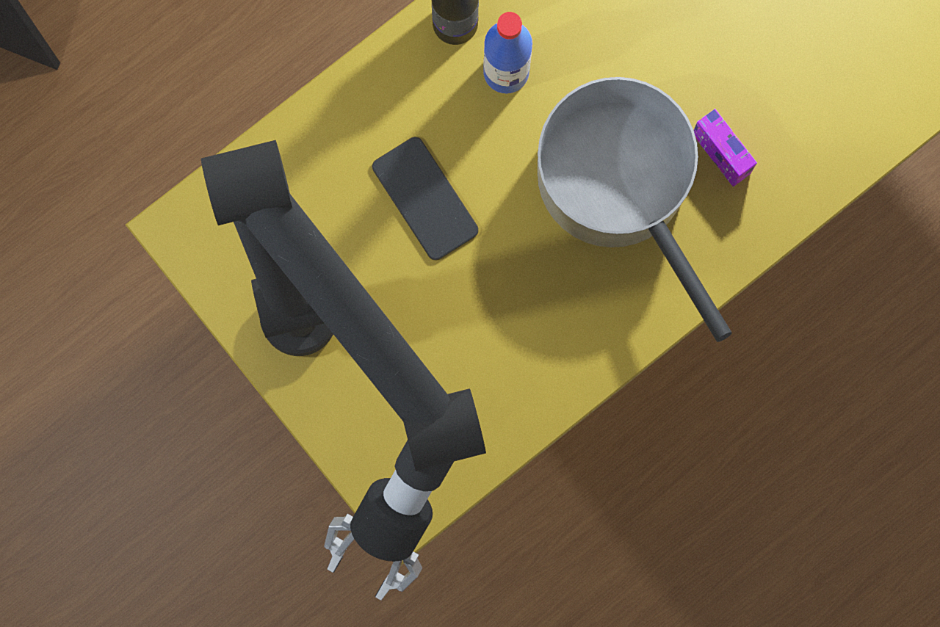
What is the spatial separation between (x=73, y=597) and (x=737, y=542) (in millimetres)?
1101

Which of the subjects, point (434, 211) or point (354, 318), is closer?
point (354, 318)

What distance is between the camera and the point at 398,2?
13.164 feet

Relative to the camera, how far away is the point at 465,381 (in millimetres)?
3003

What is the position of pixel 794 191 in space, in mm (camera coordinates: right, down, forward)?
(421, -159, 3040)

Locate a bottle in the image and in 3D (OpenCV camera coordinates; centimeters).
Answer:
(507, 54), at (4.7, -32.0, 289.8)

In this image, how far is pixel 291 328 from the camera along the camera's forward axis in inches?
112.06

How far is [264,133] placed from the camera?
3.050 m

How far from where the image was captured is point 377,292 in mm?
3020

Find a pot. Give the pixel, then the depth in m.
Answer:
(623, 172), 3.039 m

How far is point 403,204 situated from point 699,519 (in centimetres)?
108.8

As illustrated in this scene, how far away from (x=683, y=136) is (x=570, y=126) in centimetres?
15.2

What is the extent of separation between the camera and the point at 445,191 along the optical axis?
303.1 centimetres

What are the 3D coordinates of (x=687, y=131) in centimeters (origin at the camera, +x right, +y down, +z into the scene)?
(27.4, -23.0, 295.3)

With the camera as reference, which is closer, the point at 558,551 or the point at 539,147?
the point at 539,147

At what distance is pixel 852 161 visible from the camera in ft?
9.993

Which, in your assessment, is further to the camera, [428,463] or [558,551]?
[558,551]

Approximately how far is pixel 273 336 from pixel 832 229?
131.6 cm

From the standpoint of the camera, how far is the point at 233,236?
3.030 metres
